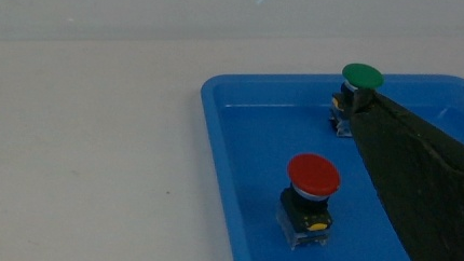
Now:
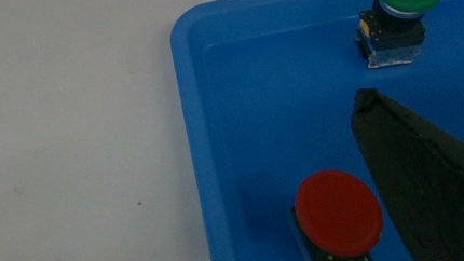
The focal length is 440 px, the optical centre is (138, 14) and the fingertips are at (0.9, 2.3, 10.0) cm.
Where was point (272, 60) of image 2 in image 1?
[271, 122]
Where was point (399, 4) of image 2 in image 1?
[358, 83]
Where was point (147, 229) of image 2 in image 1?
[173, 208]
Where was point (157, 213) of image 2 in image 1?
[181, 199]
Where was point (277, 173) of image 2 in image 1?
[270, 187]
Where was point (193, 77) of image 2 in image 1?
[218, 114]
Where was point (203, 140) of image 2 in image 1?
[224, 150]
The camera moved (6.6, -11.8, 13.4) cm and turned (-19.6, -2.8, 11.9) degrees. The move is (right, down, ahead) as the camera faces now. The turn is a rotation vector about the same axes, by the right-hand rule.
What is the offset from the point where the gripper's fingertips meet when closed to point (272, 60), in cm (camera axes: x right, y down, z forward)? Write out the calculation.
In image 1: (271, 122)
Lens distortion: small
Corrected for the turn = (271, 122) rotated by (19.6, 2.8, -11.9) degrees = (297, -61)
Shift in y = -61 - 60 = -121 px
Pixels from centre = -61 - 14 = -75 px
Depth = (focal length * move down - pixels from centre * move ahead) / shift = (440 * (-11.8) - (-75) * 13.4) / (-121) = (-5192 - (-1005)) / (-121) = -4187 / (-121) = 34.6 cm
Right of the camera = (x - centre x) * depth / focal length = (272 - 138) * 34.6 / 440 = 10.5 cm
Down from the camera = (y - centre y) * depth / focal length = (60 - 14) * 34.6 / 440 = 3.6 cm
From the fingertips = (right, down, depth) - fingertips = (10.5, 3.6, 34.6) - (0.9, 2.3, 10.0) = (9.6, 1.3, 24.6) cm
Between the fingers? no
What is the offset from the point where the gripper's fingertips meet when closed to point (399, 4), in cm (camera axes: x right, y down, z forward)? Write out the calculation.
In image 1: (358, 83)
Lens distortion: small
Corrected for the turn = (358, 83) rotated by (19.6, 2.8, -11.9) degrees = (385, -120)
Shift in y = -120 - 4 = -124 px
Pixels from centre = -120 - 14 = -134 px
Depth = (focal length * move down - pixels from centre * move ahead) / shift = (440 * (-11.8) - (-134) * 13.4) / (-124) = (-5192 - (-1795.6)) / (-124) = -3396.4 / (-124) = 27.4 cm
Right of the camera ≈ 16.5 cm
Down from the camera ≈ -0.6 cm
From the fingertips = (right, down, depth) - fingertips = (16.5, -0.6, 27.4) - (0.9, 2.3, 10.0) = (15.6, -2.9, 17.4) cm
Between the fingers? no
